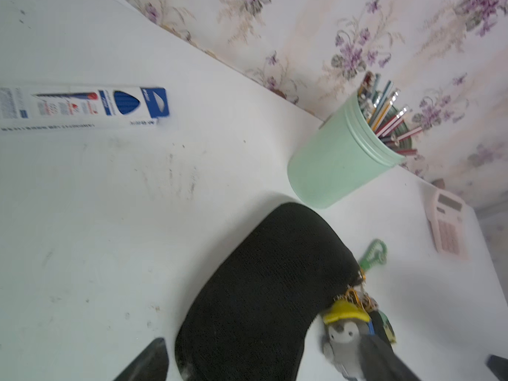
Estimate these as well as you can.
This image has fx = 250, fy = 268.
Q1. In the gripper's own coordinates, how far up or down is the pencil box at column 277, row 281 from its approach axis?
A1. down by 12.3 centimeters

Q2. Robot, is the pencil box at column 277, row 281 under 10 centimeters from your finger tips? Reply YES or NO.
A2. NO

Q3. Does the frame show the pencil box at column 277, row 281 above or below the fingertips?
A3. above

